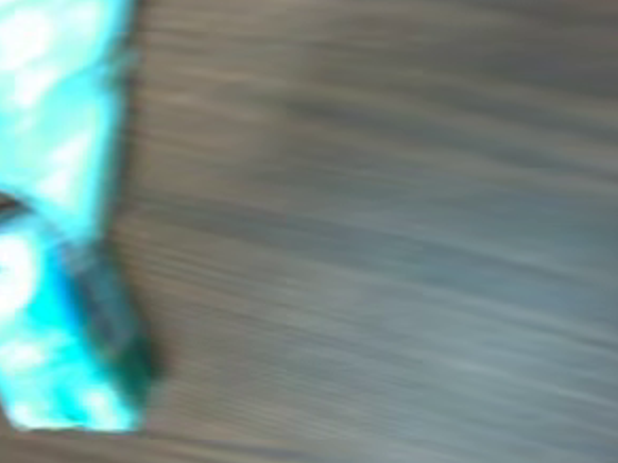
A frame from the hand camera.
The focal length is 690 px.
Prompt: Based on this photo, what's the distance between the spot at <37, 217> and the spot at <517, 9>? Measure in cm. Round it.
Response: roughly 14 cm

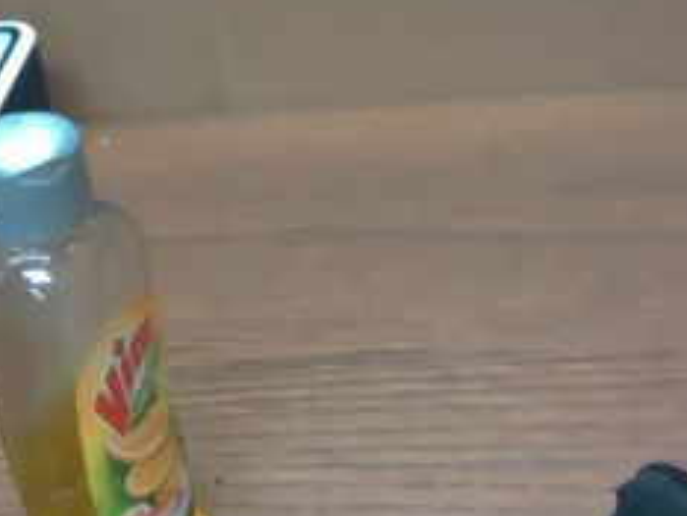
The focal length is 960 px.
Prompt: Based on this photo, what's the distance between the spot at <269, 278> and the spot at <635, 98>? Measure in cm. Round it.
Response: roughly 27 cm

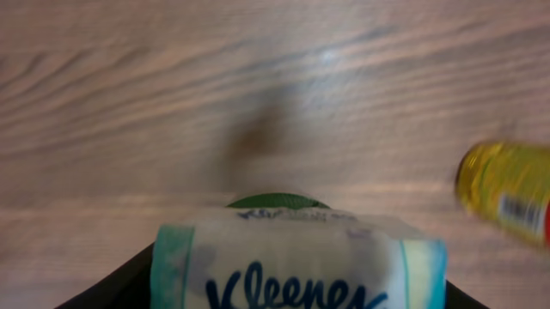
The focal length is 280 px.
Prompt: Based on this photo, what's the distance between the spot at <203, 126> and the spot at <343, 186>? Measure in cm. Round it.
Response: roughly 12 cm

